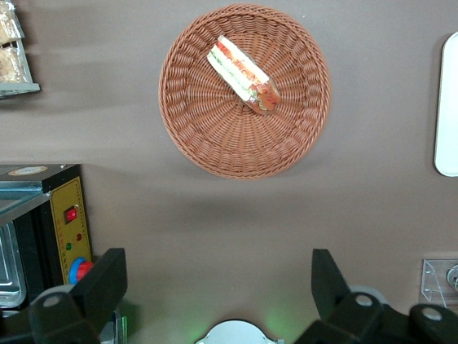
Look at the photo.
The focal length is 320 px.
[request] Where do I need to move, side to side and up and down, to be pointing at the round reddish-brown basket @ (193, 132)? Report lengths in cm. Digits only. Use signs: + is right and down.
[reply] -8.2, -1.8
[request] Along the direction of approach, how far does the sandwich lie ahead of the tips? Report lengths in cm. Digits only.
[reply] 33.3
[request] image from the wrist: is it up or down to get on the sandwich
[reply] up
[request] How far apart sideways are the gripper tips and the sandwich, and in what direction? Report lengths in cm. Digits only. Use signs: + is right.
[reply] 1.2
